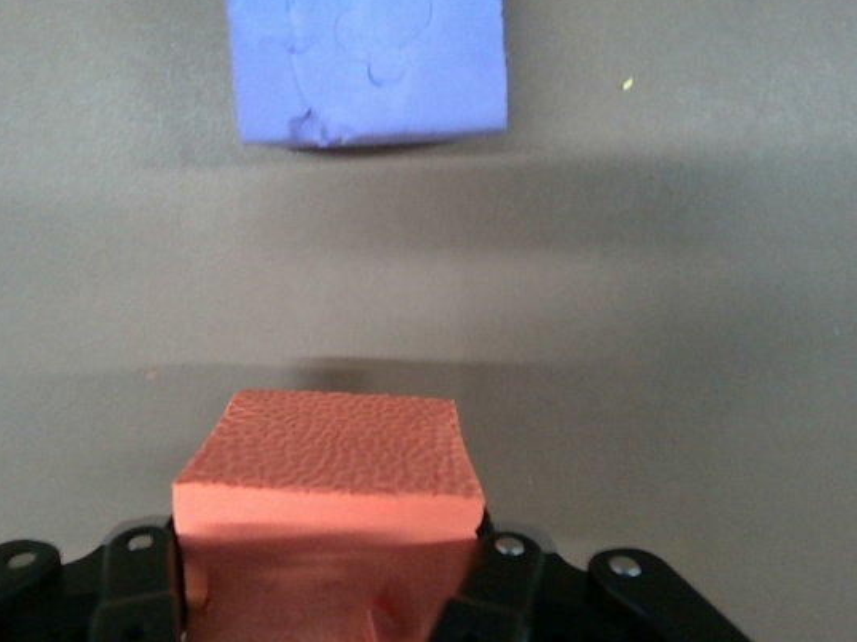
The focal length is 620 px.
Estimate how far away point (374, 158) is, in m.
0.20
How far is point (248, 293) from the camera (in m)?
0.21
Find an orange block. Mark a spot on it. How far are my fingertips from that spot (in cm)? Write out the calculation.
Where the fingertips would meet: pixel (339, 512), depth ≈ 16.4 cm
Orange block: pixel (329, 510), depth ≈ 11.8 cm
Forward = object depth − fingertip depth = 11.8 − 16.4 = -4.6 cm
Right of the fingertips ≈ 0.1 cm
Down from the fingertips ≈ -1.8 cm
Distance = √(forward² + right² + down²) = √((-4.6)² + 0.1² + (-1.8)²) = 4.9 cm
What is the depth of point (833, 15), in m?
0.19
